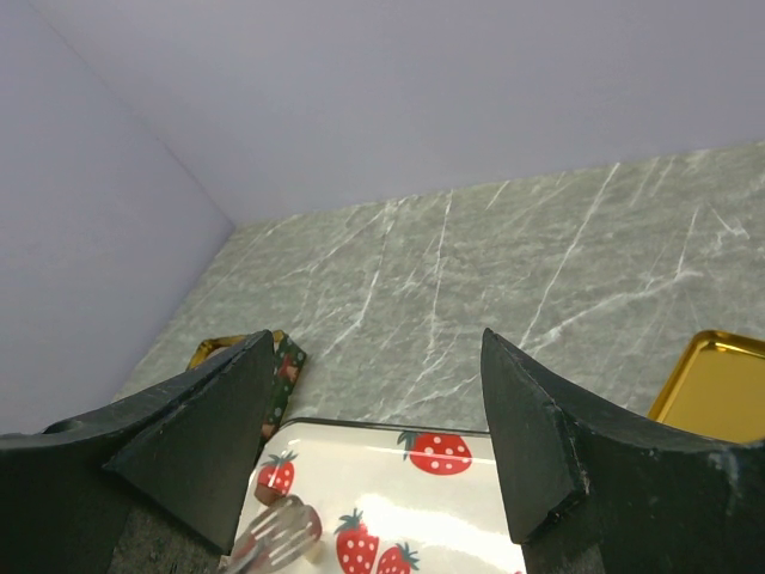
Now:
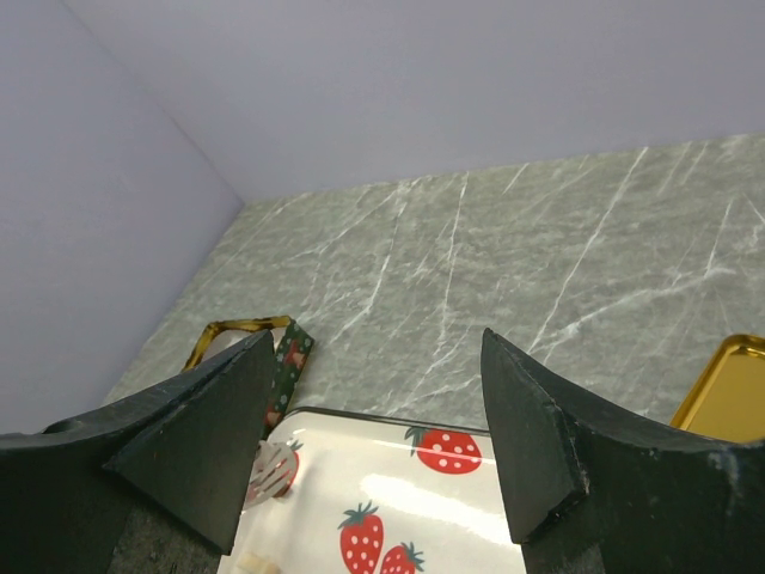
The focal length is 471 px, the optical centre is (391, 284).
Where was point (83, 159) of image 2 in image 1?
[77, 184]
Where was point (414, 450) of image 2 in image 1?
[406, 454]
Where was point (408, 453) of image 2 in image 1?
[401, 457]
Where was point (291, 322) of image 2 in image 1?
[284, 336]
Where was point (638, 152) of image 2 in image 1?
[611, 168]
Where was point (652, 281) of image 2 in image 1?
[627, 286]
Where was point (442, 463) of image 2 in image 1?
[434, 465]
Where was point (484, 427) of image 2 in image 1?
[476, 428]
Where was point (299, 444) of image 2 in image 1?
[294, 454]
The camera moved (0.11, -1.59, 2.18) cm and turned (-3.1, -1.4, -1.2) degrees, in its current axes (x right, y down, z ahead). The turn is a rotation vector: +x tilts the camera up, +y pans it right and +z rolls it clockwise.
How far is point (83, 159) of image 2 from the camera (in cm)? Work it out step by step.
In image 1: (77, 184)
Lens distortion: small
Corrected for the turn = (77, 184) rotated by (3.1, 1.4, 1.2) degrees = (92, 152)
Parallax in x = 92 − 83 = 9 px, too small to triangulate
Depth by eye ≈ 78.5 cm
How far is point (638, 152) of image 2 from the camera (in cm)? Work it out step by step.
In image 1: (611, 168)
Lens distortion: small
Corrected for the turn = (611, 168) rotated by (3.1, 1.4, 1.2) degrees = (631, 144)
Parallax in y = 144 − 152 = -8 px, too small to triangulate
Depth by eye ≈ 57.2 cm
